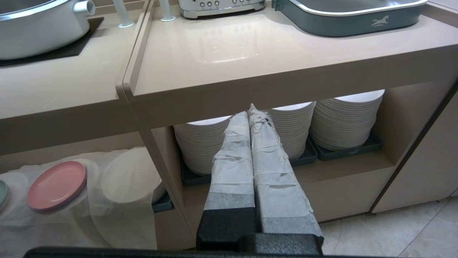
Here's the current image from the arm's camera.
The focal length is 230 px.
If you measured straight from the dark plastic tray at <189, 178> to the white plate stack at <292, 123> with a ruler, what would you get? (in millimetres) 425 mm
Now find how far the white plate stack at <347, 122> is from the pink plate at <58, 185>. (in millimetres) 1067 mm
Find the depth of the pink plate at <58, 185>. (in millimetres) 822 mm
